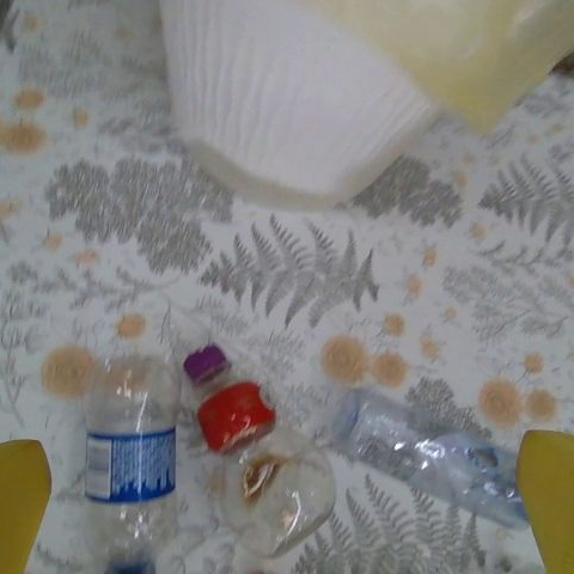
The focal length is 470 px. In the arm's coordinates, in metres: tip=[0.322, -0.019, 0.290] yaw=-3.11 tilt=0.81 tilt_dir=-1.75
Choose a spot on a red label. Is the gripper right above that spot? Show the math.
Red label: pixel (233, 417)
Spot straight below the gripper: (199, 451)
Gap right in the image ≈ 0.020 m
Gap up in the image ≈ 0.021 m
Image right, in the arm's axes = (cos(yaw), sin(yaw)) = (cos(-3.11), sin(-3.11)) = (-1.000, -0.032)
Image up, in the arm's axes = (-sin(yaw), cos(yaw)) = (0.032, -1.000)
Move = gap right × image right + gap up × image up = 0.020 × (-1.000, -0.032) + 0.021 × (0.032, -1.000) = (-0.019, -0.022) m
Goal = tip + move = (0.322, -0.019) + (-0.019, -0.022) = (0.303, -0.041) m
Length of the move = √((-0.019)² + (-0.022)²) = 0.029 m
Lined up (within 0.02 m)? 0.029 ≥ 0.02, so no
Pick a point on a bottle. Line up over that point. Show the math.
Bottle: pixel (132, 407)
Spot straight below the gripper: (199, 451)
Gap right in the image ≈ -0.046 m
Gap up in the image ≈ 0.027 m
Image right, in the arm's axes = (cos(yaw), sin(yaw)) = (cos(-3.11), sin(-3.11)) = (-1.000, -0.032)
Image up, in the arm's axes = (-sin(yaw), cos(yaw)) = (0.032, -1.000)
Move = gap right × image right + gap up × image up = -0.046 × (-1.000, -0.032) + 0.027 × (0.032, -1.000) = (0.047, -0.026) m
Goal = tip + move = (0.322, -0.019) + (0.047, -0.026) = (0.369, -0.045) m
Length of the move = √(0.047² + (-0.026)²) = 0.054 m
Lined up before moving (within 0.02 m)? 0.054 ≥ 0.02, so no
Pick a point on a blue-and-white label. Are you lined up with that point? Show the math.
Blue-and-white label: pixel (129, 466)
Spot straight below the gripper: (199, 451)
Gap right in the image ≈ -0.045 m
Gap up in the image ≈ -0.009 m
Image right, in the arm's axes = (cos(yaw), sin(yaw)) = (cos(-3.11), sin(-3.11)) = (-1.000, -0.032)
Image up, in the arm's axes = (-sin(yaw), cos(yaw)) = (0.032, -1.000)
Move = gap right × image right + gap up × image up = -0.045 × (-1.000, -0.032) + (-0.009) × (0.032, -1.000) = (0.045, 0.010) m
Goal = tip + move = (0.322, -0.019) + (0.045, 0.010) = (0.367, -0.009) m
Length of the move = √(0.045² + 0.010²) = 0.046 m
Lined up (within 0.02 m)? 0.046 ≥ 0.02, so no
